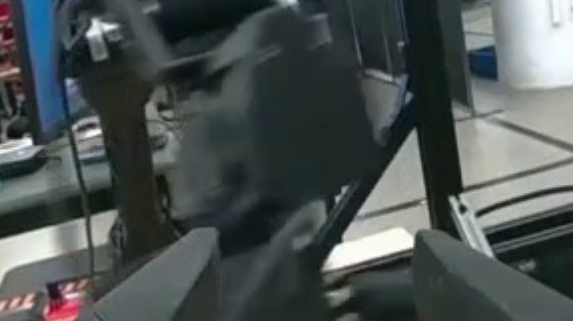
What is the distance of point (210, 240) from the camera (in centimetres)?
10.1

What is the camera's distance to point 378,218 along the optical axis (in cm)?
290.4

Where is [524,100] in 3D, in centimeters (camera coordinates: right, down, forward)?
(157.4, -40.1, 435.5)

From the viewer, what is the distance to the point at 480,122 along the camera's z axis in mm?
4077

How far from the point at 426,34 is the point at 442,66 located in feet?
0.134

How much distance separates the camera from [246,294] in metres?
0.258

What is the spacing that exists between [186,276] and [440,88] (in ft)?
2.213

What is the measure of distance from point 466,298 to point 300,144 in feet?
0.566

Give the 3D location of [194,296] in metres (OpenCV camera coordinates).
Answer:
(-0.012, 0.017, 0.083)

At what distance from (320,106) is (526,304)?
18.5 centimetres

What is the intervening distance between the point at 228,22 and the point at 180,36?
27mm

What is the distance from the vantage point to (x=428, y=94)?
0.726 m

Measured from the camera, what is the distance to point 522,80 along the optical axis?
14.325 ft

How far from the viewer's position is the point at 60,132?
958 mm

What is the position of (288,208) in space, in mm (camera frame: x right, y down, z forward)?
(0, 18, 253)

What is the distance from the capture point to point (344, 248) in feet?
2.951

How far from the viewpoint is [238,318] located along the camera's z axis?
0.259 metres

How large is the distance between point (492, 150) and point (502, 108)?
30.60 inches
